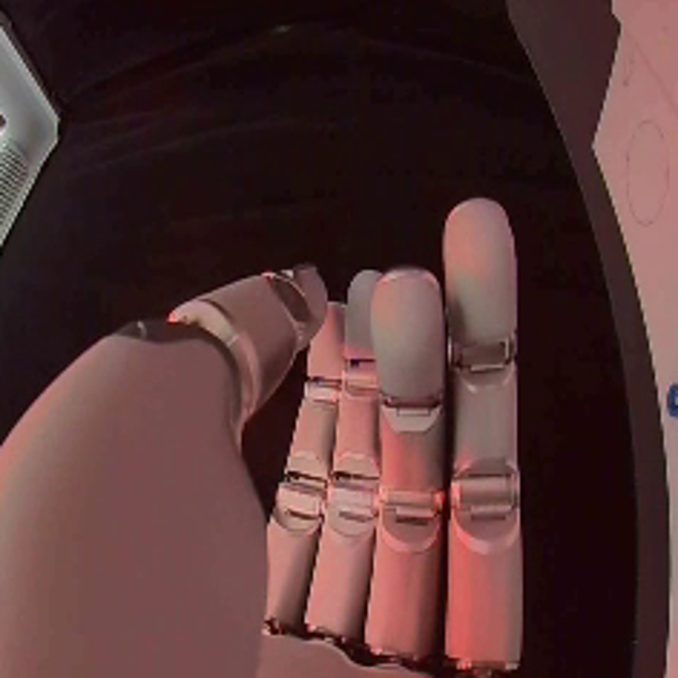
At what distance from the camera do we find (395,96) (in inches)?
39.40

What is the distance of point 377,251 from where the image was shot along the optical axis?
824 mm

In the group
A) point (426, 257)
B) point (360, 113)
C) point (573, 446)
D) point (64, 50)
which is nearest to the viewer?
point (573, 446)

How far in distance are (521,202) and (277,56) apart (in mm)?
826

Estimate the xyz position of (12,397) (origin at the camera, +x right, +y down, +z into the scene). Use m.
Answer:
(-0.887, 0.108, 0.806)

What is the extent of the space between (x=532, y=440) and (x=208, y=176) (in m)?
0.909

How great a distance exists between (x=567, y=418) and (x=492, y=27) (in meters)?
0.977

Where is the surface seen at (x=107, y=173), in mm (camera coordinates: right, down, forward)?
(-730, -468, 1096)

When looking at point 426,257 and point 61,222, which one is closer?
point 426,257

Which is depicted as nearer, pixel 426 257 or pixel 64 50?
pixel 426 257

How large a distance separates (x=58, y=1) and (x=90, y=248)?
104.9 centimetres

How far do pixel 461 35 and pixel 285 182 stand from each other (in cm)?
68.9

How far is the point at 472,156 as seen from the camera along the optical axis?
35.07 inches

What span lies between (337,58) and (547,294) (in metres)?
0.801

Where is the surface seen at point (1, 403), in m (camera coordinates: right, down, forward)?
(-0.940, 0.122, 0.804)

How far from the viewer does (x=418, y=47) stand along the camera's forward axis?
42.32 inches

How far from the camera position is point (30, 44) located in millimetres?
1221

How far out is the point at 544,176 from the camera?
84.7cm

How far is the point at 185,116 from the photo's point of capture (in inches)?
44.28

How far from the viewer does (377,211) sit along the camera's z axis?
0.865 m

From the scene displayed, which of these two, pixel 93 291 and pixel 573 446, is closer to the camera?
pixel 573 446

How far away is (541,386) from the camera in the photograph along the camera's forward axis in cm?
67.5

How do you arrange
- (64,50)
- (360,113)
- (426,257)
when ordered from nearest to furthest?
(426,257)
(360,113)
(64,50)
